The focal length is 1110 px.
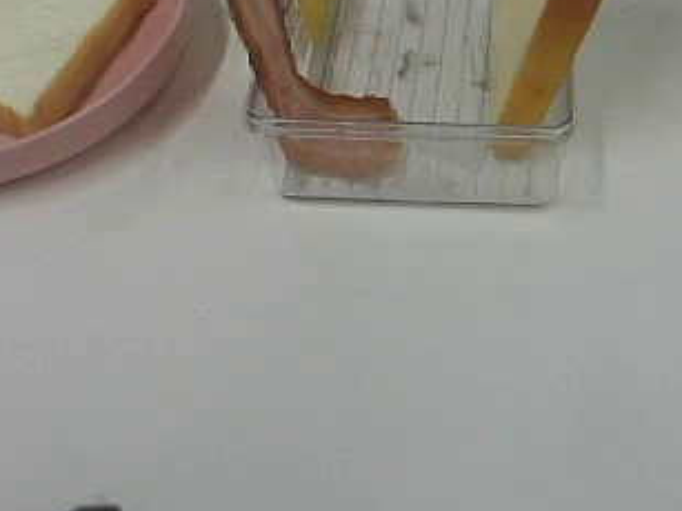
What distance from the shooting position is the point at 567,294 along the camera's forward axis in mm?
430

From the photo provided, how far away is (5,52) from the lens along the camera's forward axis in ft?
1.70

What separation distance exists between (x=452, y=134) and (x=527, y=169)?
0.04 meters

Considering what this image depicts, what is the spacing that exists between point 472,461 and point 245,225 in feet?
0.48

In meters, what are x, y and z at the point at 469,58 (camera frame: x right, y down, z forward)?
(0.061, -0.094, 0.528)

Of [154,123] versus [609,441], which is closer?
[609,441]

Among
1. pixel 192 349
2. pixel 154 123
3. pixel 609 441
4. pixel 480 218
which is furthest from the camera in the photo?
pixel 154 123

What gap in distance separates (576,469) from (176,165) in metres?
0.23

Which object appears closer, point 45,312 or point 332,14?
point 45,312

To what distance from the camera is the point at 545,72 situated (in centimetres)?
43.9

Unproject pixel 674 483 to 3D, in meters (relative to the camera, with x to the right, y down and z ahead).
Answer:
(0.114, 0.078, 0.373)

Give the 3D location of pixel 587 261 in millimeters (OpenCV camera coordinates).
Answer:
(99, 2, 440)

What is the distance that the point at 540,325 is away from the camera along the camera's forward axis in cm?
42.2

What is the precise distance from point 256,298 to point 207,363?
3.4 cm

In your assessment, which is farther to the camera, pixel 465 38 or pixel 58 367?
pixel 465 38

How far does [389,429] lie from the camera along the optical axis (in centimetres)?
39.9

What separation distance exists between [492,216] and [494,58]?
81mm

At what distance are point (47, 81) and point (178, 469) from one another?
199 millimetres

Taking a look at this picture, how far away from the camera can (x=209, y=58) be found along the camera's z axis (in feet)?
1.79

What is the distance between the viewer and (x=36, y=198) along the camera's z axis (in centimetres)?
49.3

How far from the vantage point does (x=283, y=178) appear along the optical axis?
0.47 meters

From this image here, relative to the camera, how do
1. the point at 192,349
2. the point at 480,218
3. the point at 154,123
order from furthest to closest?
1. the point at 154,123
2. the point at 480,218
3. the point at 192,349

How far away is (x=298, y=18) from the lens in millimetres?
519
